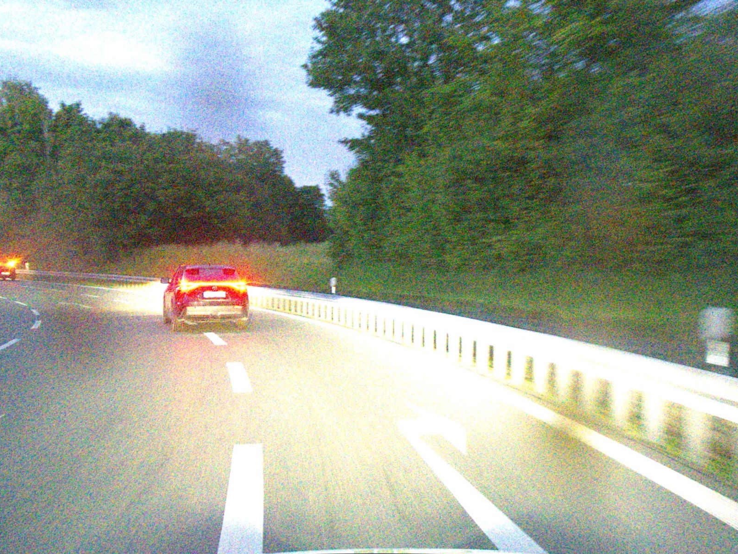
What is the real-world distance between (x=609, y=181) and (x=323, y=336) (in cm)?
702

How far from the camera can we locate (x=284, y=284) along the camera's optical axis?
101 feet

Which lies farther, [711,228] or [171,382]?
[711,228]

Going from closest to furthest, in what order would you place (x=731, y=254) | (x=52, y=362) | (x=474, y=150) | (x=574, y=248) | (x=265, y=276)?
(x=731, y=254), (x=52, y=362), (x=574, y=248), (x=474, y=150), (x=265, y=276)

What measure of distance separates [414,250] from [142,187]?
36.3 metres

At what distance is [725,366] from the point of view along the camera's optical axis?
6.71 meters

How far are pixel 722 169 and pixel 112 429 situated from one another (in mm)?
9907

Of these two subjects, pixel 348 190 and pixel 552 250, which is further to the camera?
pixel 348 190

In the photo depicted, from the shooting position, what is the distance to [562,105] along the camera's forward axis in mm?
15672

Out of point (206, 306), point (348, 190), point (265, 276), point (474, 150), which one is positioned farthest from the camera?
point (265, 276)

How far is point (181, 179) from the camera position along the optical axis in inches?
2157

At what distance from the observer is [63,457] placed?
6382 mm

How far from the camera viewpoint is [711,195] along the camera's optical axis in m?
11.7

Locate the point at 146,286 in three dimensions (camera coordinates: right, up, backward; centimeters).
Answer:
(-1366, -53, -4585)

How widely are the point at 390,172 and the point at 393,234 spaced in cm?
201

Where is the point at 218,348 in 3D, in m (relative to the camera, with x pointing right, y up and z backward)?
(-2.97, -1.35, -14.70)

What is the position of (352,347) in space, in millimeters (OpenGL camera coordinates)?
(-325, -1322, -14559)

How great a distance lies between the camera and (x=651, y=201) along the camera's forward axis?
44.1 ft

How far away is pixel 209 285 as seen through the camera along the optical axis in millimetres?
17264

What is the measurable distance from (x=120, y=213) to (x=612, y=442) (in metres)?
53.0

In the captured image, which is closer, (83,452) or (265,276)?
(83,452)

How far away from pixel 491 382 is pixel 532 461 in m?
4.15

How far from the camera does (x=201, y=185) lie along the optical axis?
58049 mm
